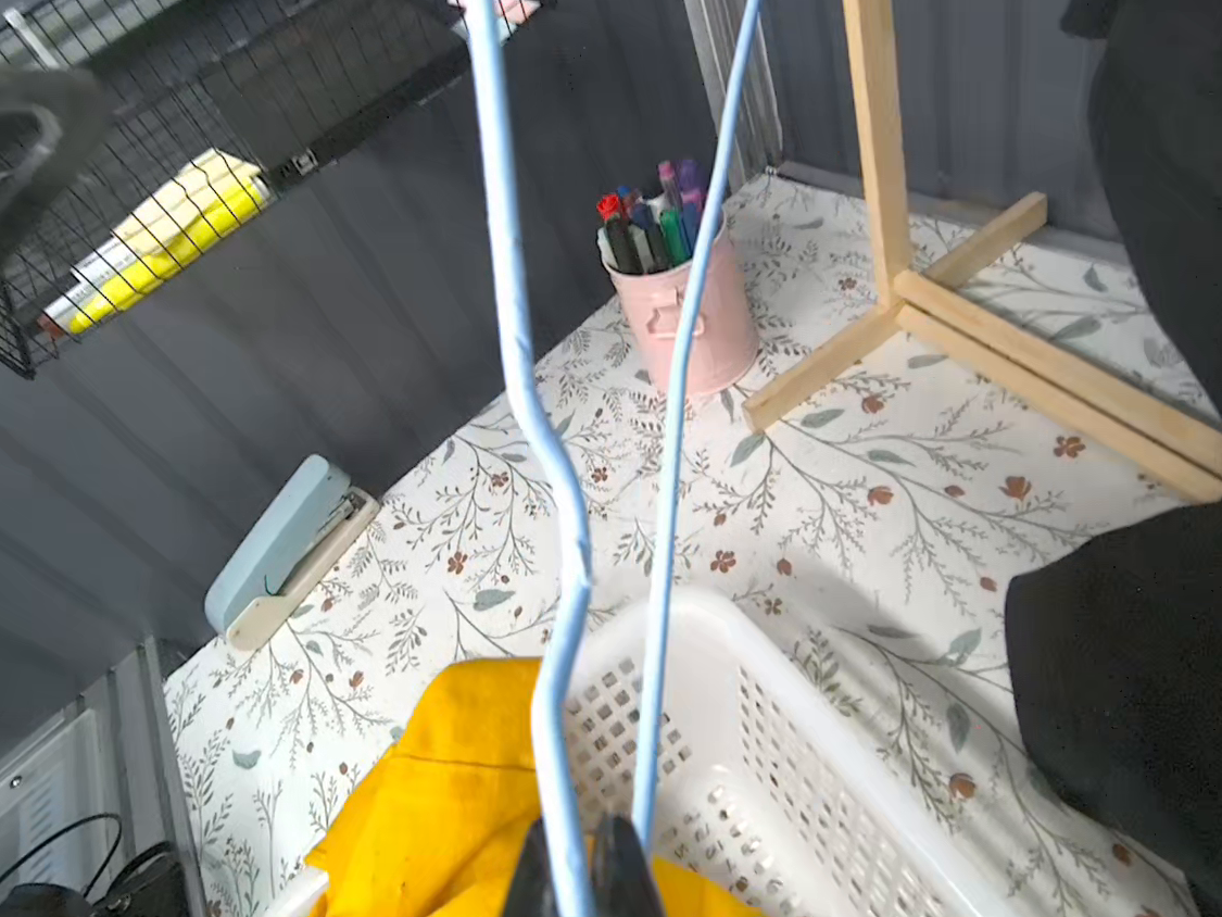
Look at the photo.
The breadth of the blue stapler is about 2.5 in.
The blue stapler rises 2.5 in from the tabletop.
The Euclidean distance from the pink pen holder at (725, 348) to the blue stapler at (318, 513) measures 13.5 in.
